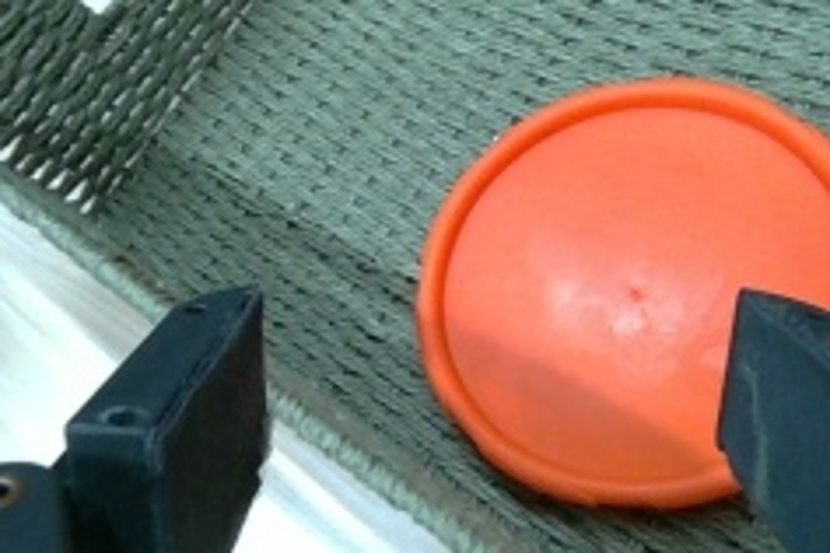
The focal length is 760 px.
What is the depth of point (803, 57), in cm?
27.6
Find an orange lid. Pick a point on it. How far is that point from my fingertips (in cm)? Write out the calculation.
Where the fingertips would meet: pixel (479, 324), depth ≈ 11.2 cm
Orange lid: pixel (660, 197), depth ≈ 25.8 cm
Forward = object depth - fingertip depth = 25.8 - 11.2 = 14.6 cm
Right of the fingertips ≈ 7.3 cm
Down from the fingertips ≈ -3.4 cm
Straight-line distance = √(forward² + right² + down²) = √(14.6² + 7.3² + (-3.4)²) = 16.7 cm
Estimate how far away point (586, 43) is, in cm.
32.0
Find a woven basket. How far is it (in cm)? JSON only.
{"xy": [232, 131], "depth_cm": 39.1}
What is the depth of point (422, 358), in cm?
26.6
